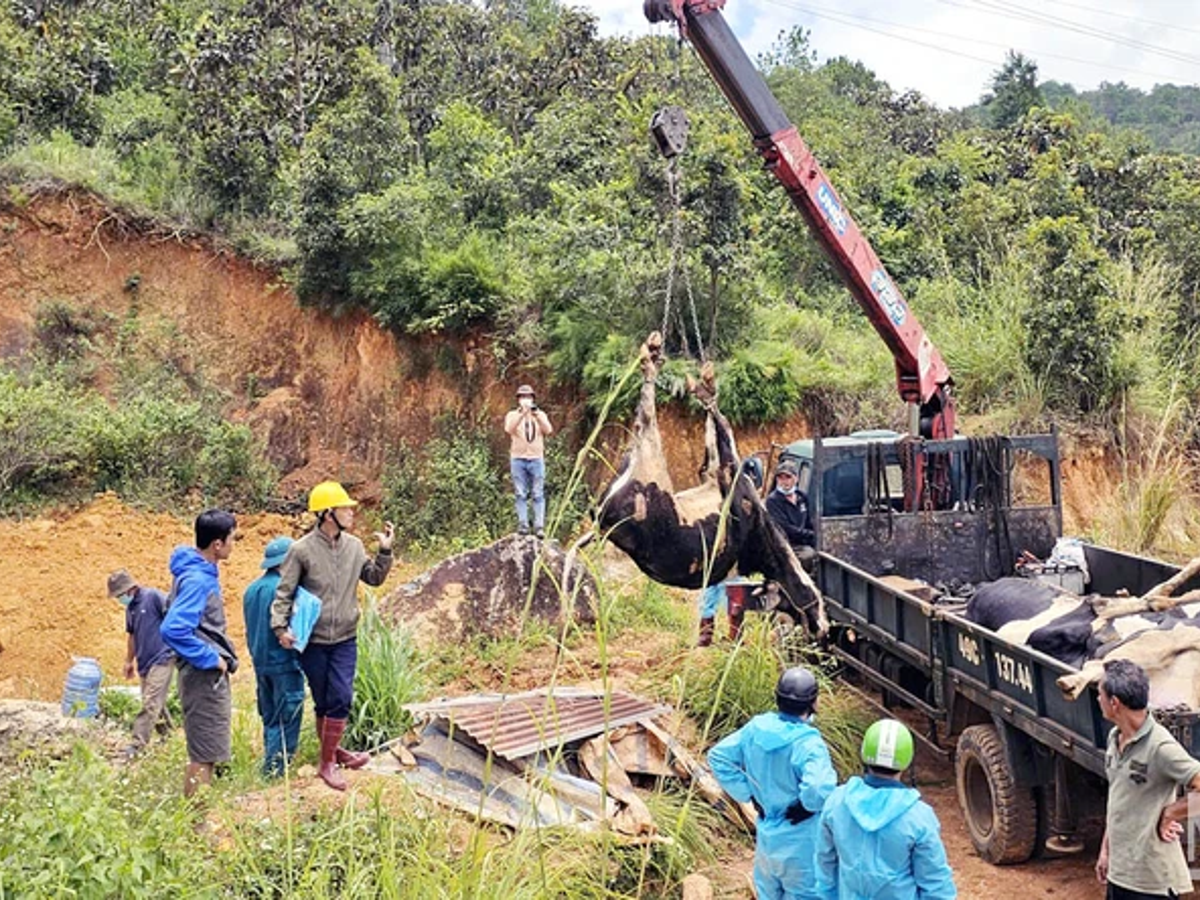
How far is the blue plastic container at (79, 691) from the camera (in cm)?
761.7
